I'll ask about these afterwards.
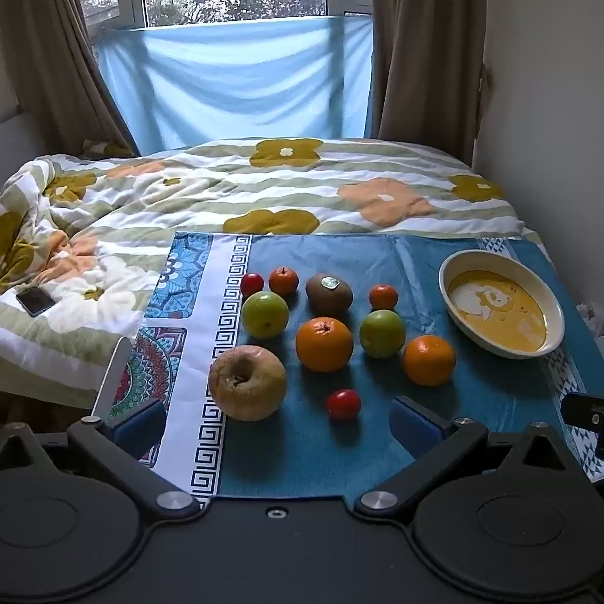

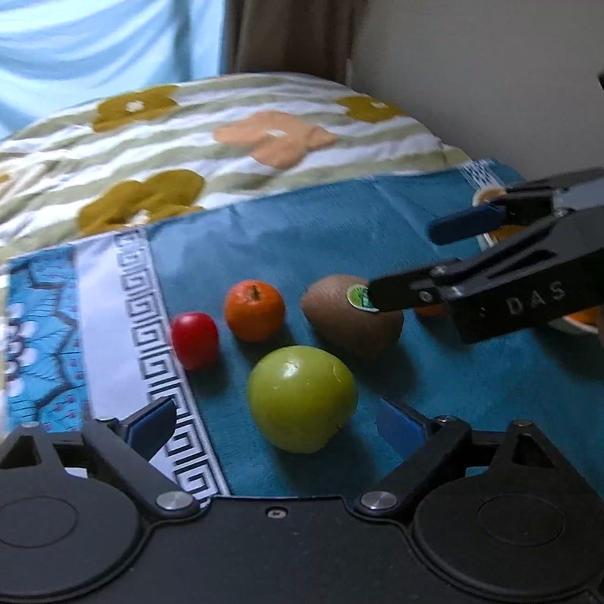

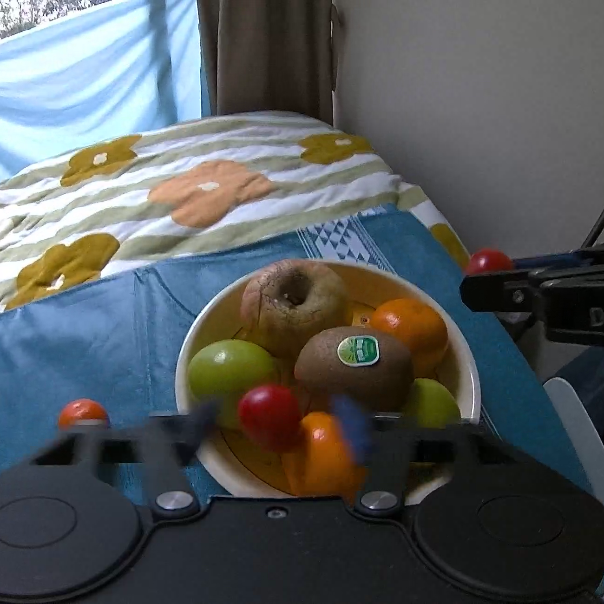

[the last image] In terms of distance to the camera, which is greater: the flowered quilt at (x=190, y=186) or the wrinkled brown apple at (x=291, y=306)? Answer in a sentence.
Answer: Of the two, the flowered quilt at (x=190, y=186) and the wrinkled brown apple at (x=291, y=306), the farther is the flowered quilt.
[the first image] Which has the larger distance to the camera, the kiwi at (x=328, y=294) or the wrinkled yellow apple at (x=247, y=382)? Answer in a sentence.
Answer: Of the kiwi at (x=328, y=294) and the wrinkled yellow apple at (x=247, y=382), the one farther from the camera is the kiwi.
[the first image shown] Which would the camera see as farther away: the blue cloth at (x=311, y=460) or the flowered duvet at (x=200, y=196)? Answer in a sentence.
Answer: Of the blue cloth at (x=311, y=460) and the flowered duvet at (x=200, y=196), the camera is farther from the flowered duvet.
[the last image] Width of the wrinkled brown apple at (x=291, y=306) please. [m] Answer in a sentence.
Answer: The span of the wrinkled brown apple at (x=291, y=306) from edge to edge is 0.068 m.
